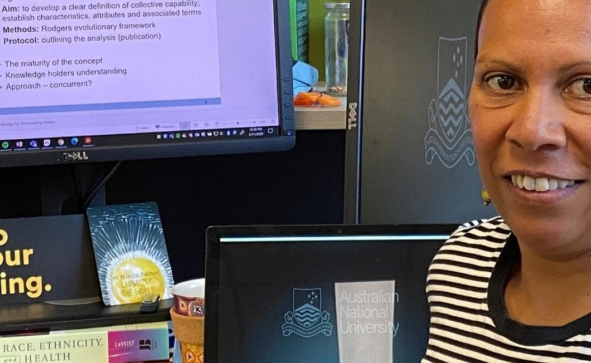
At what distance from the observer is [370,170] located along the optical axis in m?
1.44

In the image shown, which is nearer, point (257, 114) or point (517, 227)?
point (517, 227)

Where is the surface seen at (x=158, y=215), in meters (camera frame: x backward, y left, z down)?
(-1.54, 0.21, 0.05)

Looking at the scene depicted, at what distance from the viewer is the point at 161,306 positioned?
4.87 ft

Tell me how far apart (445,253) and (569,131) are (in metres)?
0.30

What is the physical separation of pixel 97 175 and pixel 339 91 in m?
0.41

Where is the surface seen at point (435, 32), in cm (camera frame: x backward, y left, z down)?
(-141, -19, -21)

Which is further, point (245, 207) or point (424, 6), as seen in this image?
point (245, 207)

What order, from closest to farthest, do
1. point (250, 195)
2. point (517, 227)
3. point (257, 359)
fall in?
1. point (517, 227)
2. point (257, 359)
3. point (250, 195)

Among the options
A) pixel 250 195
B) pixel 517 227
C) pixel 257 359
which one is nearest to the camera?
pixel 517 227

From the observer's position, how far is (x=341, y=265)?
1350 mm

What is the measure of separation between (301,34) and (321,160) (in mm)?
238

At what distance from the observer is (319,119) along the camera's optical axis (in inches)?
60.7

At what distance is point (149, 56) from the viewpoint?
58.2 inches

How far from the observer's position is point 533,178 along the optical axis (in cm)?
82

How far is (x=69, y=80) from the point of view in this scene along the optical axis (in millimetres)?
1469

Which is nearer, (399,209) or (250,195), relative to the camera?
(399,209)

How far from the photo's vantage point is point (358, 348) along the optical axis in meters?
1.34

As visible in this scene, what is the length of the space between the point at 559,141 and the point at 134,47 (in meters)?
0.83

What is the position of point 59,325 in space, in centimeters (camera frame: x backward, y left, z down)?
(-143, 33, 20)

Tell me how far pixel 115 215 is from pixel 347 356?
426 millimetres

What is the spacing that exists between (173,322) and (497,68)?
2.50 ft

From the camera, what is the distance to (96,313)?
57.4 inches
